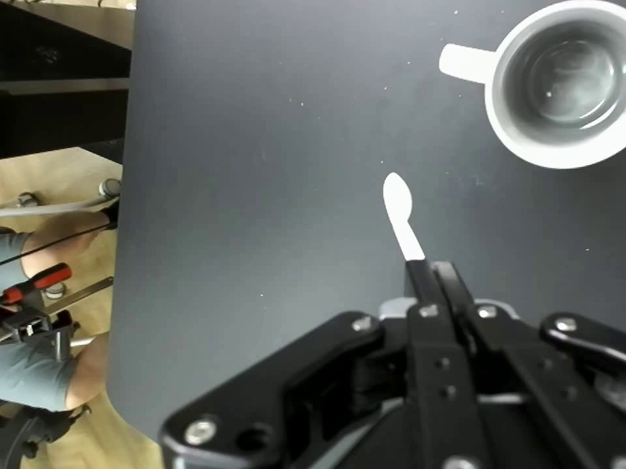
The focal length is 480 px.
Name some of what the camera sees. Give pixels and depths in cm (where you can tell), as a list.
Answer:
- clamp [31, 286]: 71.2 cm
- spoon [398, 198]
- mug [570, 156]: 26.1 cm

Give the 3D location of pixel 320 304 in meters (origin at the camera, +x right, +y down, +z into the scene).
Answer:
(0.009, 0.076, 0.521)

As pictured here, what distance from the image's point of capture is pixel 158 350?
0.674 metres

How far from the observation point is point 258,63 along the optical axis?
0.470 m

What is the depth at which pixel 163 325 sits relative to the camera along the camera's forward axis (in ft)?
2.142

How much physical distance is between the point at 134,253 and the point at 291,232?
24.4 cm

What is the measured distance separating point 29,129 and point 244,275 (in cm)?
34.9

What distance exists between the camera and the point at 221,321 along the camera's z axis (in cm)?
60.0

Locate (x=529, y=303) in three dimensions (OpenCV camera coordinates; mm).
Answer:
(193, 62, 415)

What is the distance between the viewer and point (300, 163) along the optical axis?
482mm

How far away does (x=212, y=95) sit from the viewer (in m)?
0.508

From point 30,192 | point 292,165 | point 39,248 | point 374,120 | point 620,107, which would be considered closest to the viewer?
point 620,107

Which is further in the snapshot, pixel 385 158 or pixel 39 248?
pixel 39 248

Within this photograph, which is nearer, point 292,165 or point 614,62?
point 614,62

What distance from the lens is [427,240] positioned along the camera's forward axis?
44.3cm

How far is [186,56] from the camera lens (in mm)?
507

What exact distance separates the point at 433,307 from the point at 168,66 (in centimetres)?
47.8

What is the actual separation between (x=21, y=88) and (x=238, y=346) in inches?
16.77
